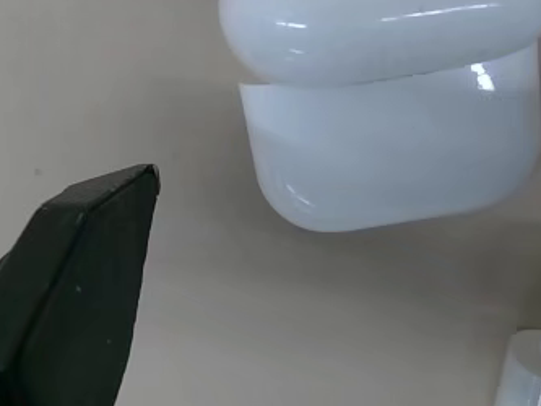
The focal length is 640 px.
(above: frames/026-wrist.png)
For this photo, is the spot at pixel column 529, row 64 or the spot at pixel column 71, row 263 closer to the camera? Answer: spot at pixel column 71, row 263
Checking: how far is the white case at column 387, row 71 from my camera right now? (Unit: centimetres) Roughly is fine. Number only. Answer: 9
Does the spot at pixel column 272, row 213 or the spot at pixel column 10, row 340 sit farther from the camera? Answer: spot at pixel column 272, row 213
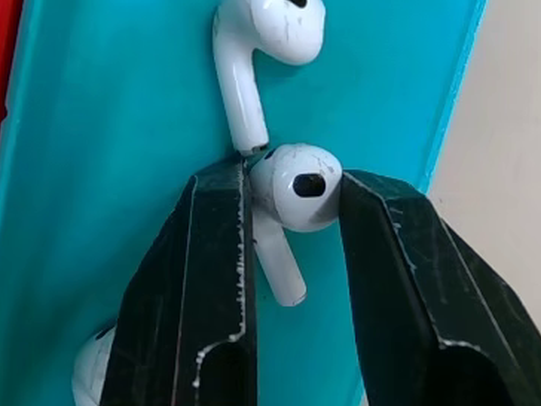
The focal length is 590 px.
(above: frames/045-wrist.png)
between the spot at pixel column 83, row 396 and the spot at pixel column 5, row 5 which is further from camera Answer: spot at pixel column 83, row 396
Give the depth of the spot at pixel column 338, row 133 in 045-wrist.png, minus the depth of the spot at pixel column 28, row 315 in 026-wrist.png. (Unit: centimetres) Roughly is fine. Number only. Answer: 4
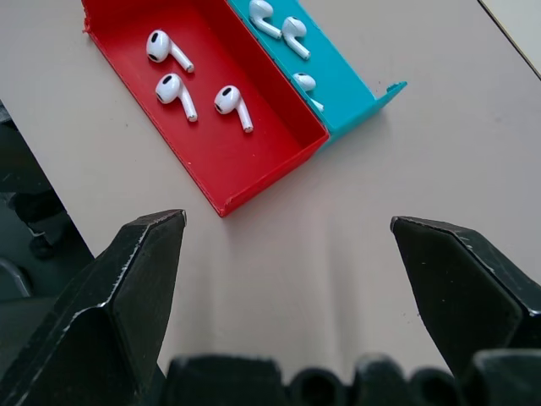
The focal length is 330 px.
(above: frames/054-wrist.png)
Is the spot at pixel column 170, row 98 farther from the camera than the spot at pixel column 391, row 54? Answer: No.
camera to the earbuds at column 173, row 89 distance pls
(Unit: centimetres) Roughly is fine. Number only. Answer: 19
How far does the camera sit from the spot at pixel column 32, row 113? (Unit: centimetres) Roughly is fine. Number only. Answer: 18
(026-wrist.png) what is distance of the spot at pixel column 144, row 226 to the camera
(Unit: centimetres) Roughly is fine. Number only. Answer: 10
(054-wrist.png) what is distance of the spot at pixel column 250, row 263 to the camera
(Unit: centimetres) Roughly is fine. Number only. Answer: 19
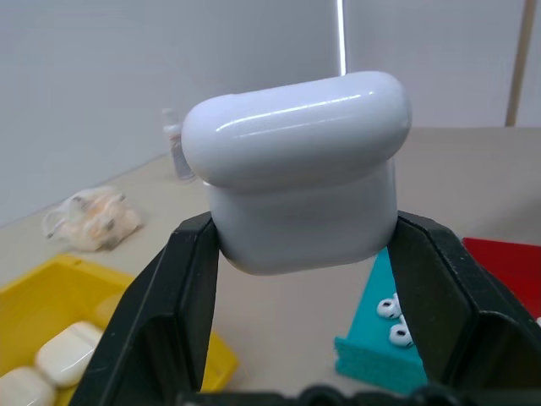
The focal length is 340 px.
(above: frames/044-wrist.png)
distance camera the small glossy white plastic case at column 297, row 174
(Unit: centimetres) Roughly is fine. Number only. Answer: 7
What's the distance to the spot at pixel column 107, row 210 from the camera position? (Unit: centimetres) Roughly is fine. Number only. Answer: 42
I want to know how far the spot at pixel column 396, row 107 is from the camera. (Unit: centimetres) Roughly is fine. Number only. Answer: 7
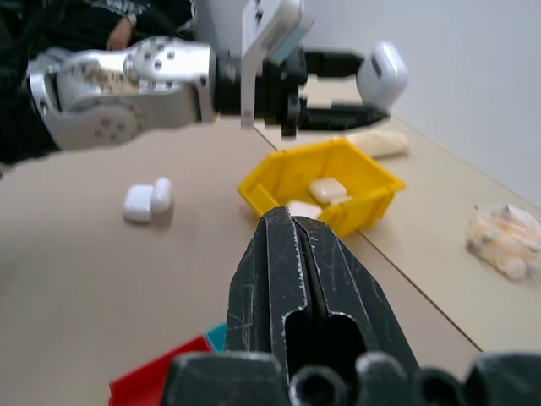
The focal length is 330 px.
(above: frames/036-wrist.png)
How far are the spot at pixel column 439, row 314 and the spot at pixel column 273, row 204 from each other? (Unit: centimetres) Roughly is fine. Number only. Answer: 22
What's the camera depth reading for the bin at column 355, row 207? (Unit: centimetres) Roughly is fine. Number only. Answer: 36
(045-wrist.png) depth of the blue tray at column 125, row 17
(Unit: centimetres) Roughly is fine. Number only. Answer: 9
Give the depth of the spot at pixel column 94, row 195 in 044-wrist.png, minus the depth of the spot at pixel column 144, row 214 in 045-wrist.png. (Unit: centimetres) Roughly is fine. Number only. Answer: 32
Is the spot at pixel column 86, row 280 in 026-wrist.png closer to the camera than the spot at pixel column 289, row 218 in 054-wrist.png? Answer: Yes.
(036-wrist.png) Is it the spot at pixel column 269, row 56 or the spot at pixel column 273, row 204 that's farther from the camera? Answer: spot at pixel column 273, row 204
